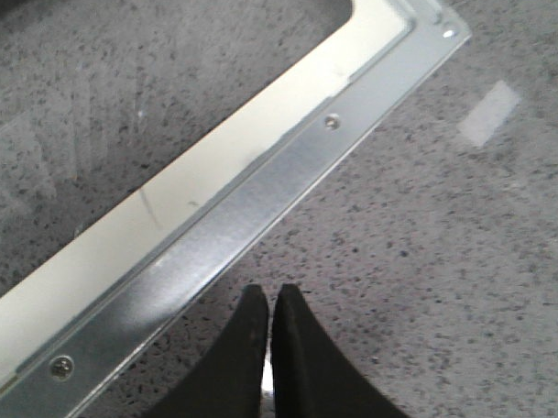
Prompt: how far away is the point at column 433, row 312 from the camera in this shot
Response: 20.3 centimeters

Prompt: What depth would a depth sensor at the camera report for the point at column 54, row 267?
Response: 13.6 centimeters

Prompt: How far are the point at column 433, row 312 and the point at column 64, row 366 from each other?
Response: 14.8 centimeters

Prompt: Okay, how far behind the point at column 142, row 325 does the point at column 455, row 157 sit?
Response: 8.7 centimeters

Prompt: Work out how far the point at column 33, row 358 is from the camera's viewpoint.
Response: 12.9 centimeters

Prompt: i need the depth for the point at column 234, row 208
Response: 15.6 centimeters

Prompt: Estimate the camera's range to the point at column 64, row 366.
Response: 13.0 centimeters

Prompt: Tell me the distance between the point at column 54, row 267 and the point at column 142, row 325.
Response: 3.1 centimeters

